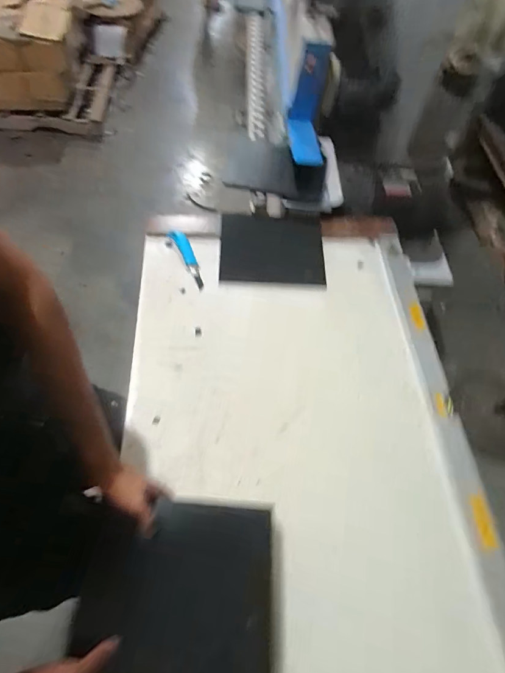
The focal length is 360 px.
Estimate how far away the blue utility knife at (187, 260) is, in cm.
95.2
